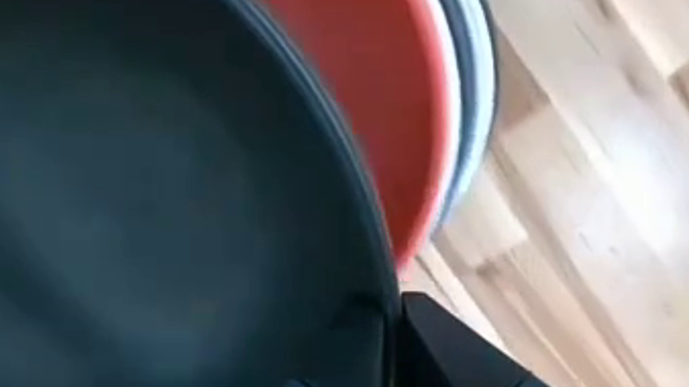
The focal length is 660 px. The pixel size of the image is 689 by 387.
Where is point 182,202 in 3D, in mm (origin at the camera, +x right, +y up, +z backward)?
(-34, -2, -139)

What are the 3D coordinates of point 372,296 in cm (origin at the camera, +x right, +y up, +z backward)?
(0.4, -1.6, -10.5)

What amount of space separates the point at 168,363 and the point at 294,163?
60mm

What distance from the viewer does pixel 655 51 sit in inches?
11.43

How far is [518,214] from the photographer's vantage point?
1.077 ft

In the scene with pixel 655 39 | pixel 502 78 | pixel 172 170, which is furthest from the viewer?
pixel 502 78

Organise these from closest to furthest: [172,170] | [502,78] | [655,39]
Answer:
[172,170] < [655,39] < [502,78]

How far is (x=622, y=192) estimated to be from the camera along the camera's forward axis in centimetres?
31.0

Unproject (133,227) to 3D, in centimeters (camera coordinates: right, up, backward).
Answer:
(-4.6, -0.7, -14.3)

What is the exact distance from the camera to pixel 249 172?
0.131 m

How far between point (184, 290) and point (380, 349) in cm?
7.4

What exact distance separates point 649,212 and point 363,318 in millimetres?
255

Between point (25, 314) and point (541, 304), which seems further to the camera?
point (541, 304)

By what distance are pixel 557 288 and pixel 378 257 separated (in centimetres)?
25.4

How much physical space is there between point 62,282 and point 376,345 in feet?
0.309

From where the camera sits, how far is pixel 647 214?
308 millimetres

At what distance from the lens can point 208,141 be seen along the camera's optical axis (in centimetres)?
13.1

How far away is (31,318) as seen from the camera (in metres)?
0.152

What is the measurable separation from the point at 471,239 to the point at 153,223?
22.5cm

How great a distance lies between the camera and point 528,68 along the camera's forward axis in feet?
1.014

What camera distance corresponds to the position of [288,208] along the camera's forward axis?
130 millimetres

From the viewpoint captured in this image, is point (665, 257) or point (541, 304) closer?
point (665, 257)
